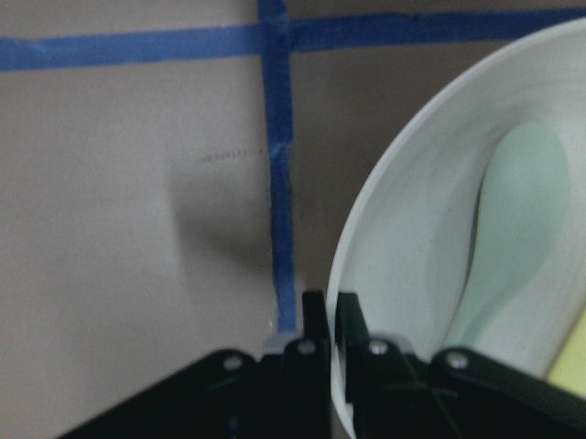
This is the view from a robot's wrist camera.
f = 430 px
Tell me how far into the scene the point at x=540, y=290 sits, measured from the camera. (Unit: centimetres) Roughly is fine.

20 cm

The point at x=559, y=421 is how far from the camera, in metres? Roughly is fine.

0.09 m

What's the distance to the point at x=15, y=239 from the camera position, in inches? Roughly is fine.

7 in

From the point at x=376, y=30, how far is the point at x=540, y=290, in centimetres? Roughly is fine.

14 cm

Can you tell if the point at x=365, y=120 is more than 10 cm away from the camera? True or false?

true

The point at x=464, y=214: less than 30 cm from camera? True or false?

true

